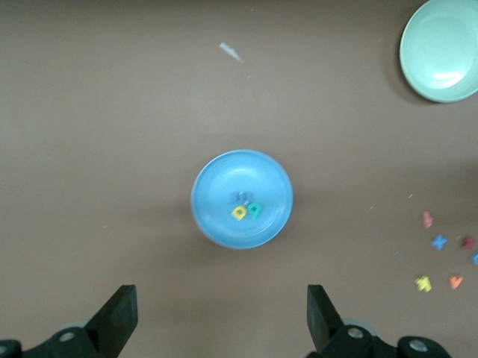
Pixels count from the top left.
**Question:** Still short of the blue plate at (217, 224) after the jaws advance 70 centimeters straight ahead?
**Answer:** no

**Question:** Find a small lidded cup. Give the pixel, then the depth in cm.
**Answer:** There isn't a small lidded cup in this view.

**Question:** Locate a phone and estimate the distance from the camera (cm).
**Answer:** There isn't a phone in this view.

